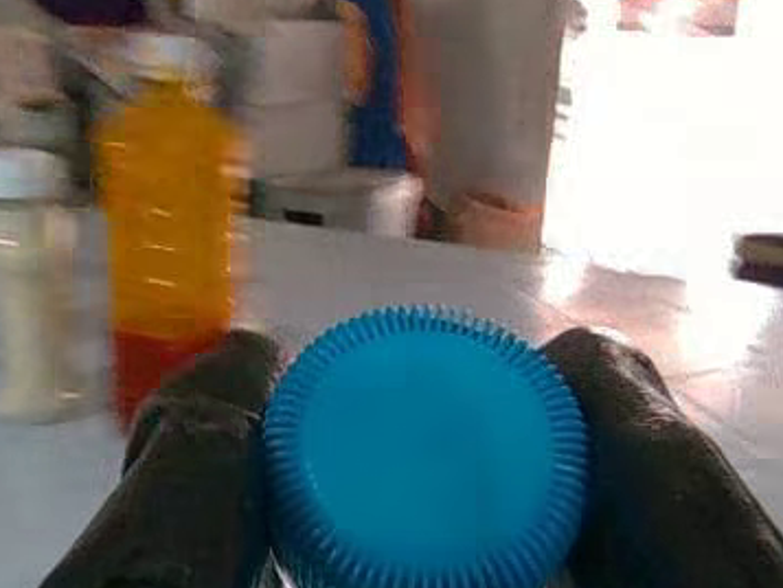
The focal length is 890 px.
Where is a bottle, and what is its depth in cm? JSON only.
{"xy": [167, 150], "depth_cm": 38.4}
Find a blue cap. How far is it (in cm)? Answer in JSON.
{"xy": [426, 446], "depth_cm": 7.7}
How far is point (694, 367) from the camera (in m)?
0.587
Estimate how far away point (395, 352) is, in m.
0.083
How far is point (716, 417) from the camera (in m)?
0.507
